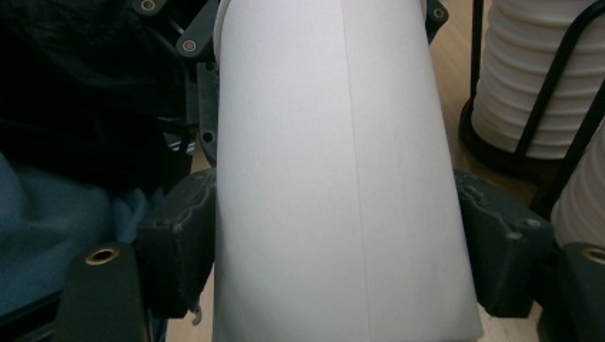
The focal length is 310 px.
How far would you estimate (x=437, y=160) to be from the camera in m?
0.073

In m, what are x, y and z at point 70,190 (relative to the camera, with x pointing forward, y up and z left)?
(0.275, -0.018, 0.206)

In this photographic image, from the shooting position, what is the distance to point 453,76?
317 mm

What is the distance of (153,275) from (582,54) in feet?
0.706

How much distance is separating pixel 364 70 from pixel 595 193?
153mm

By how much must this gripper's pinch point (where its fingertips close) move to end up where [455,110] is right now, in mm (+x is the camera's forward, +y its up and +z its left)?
(175, 63, -134)

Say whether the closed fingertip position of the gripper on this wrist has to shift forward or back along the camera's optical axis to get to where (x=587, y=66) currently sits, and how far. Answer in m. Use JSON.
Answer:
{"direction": "forward", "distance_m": 0.050}

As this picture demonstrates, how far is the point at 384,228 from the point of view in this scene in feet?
0.206

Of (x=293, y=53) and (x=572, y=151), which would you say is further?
(x=572, y=151)

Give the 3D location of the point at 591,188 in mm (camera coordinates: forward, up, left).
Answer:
(152, -9, -143)

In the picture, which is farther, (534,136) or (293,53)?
(534,136)

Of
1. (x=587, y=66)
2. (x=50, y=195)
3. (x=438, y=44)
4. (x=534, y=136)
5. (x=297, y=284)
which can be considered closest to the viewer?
(x=297, y=284)

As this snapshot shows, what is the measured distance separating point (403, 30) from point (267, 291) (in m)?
0.072

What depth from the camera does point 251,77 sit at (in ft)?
0.256

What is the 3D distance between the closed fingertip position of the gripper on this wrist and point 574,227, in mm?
153

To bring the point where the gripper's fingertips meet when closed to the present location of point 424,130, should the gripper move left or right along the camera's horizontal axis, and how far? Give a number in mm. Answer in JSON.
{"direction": "right", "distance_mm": 20}

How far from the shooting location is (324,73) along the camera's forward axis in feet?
0.236

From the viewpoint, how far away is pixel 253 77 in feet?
0.255

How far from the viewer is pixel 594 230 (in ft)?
0.510

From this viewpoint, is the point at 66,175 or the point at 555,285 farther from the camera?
the point at 66,175

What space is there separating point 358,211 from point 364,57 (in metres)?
0.037

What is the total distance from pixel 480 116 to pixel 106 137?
34.8 centimetres

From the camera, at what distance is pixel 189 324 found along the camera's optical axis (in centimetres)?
22.4

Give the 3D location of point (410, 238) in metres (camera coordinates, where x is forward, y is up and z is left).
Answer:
(0.063, -0.014, -0.022)

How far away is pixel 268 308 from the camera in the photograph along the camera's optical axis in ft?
0.200

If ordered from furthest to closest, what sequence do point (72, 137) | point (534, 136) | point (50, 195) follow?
point (72, 137) > point (50, 195) > point (534, 136)

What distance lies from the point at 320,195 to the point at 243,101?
1.26 inches
